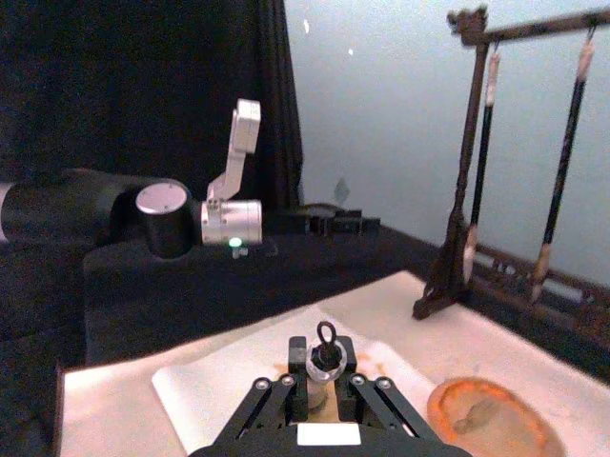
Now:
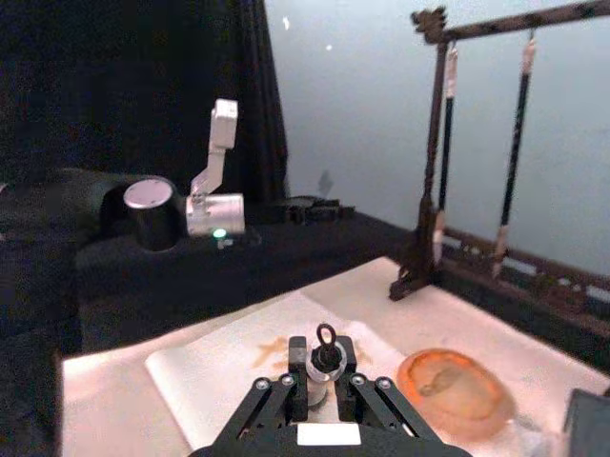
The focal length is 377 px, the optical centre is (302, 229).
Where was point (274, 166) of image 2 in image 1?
[289, 171]
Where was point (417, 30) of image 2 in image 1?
[454, 32]
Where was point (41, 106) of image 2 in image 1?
[54, 104]
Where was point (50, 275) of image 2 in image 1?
[56, 277]
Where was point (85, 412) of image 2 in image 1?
[85, 434]
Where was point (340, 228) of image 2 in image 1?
[358, 239]
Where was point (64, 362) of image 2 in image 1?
[65, 375]
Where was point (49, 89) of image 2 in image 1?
[63, 86]
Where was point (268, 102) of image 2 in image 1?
[284, 106]
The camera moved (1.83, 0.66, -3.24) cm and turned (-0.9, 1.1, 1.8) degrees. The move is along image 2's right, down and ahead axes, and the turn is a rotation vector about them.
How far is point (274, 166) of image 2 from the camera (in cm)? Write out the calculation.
Same point in image 1: (289, 171)
Lens distortion: small
With the camera's turn undone = (289, 171) rotated by (0.9, -1.1, -1.8) degrees = (280, 165)
Parallax in x = 280 - 274 = 6 px, too small to triangulate
Depth by eye ~ 115.4 cm
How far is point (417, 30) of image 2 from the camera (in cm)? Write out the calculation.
Same point in image 1: (454, 32)
Lens distortion: small
With the camera's turn undone = (454, 32) rotated by (0.9, -1.1, -1.8) degrees = (441, 21)
Parallax in x = 441 - 417 = 24 px
Pixels from centre = 441 - 302 = 139 px
Depth = (focal length * move right - pixels from centre * move ahead) / parallax = (377 * 1.83 - 139 * (-3.24)) / 24 = (689.91 - (-450.36)) / 24 = 1140.27 / 24 = 47.5 cm
